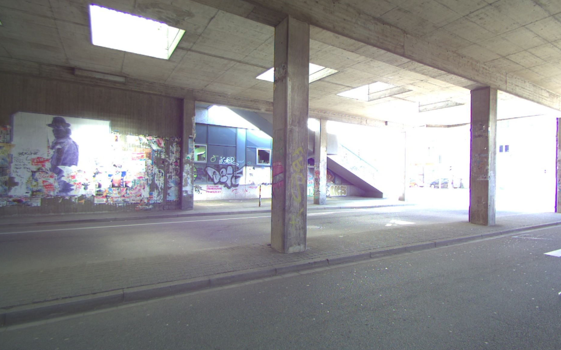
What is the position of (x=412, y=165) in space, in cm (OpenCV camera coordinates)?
(2461, -169, 5504)

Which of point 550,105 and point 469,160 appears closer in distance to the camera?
point 469,160

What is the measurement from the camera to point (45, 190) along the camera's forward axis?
1020 cm

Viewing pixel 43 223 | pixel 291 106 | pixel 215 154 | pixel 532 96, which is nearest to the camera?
pixel 291 106

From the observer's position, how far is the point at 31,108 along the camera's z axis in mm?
10031

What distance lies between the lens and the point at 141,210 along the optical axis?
36.6 feet

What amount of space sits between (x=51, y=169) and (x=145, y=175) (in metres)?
2.91

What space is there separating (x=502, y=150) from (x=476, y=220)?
42918mm

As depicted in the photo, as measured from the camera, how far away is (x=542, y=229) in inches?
335

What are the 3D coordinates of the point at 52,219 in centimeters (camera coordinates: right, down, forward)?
(-703, 133, 925)

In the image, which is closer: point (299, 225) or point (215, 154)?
point (299, 225)

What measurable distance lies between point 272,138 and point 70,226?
679cm

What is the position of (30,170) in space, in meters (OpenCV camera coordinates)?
(-8.31, -0.15, 9.99)

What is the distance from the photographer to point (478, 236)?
7.25 metres

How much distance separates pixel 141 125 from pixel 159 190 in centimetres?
253

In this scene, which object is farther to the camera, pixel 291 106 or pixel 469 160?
pixel 469 160

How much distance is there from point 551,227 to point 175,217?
11.8 metres

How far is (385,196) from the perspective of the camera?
810 inches

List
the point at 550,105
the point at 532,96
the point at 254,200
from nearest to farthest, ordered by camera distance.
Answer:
the point at 532,96
the point at 550,105
the point at 254,200

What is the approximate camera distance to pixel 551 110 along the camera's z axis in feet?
39.2

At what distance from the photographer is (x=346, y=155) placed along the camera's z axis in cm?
1929

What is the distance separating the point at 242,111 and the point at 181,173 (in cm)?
484

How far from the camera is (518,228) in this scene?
843cm
